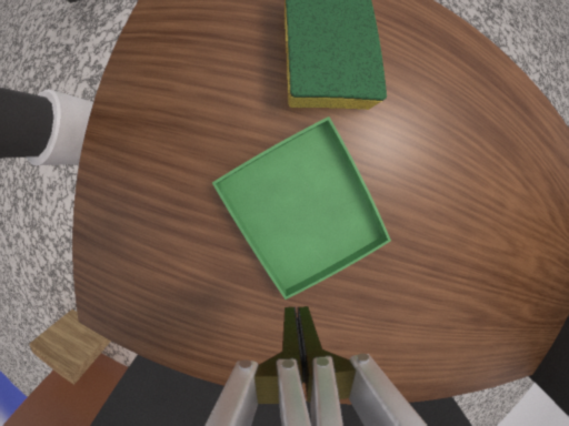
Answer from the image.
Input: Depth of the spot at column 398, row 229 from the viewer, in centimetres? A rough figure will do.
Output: about 21 centimeters
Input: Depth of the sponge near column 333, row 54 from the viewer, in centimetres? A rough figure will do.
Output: about 15 centimeters
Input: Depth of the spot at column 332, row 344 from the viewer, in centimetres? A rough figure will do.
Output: about 23 centimeters
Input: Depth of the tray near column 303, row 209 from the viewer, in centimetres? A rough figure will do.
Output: about 20 centimeters
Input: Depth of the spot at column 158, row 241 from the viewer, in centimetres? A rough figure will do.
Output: about 21 centimeters
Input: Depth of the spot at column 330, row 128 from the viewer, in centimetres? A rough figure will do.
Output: about 18 centimeters
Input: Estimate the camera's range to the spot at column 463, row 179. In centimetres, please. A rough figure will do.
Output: about 20 centimeters
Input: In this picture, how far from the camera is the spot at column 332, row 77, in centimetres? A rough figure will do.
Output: about 15 centimeters
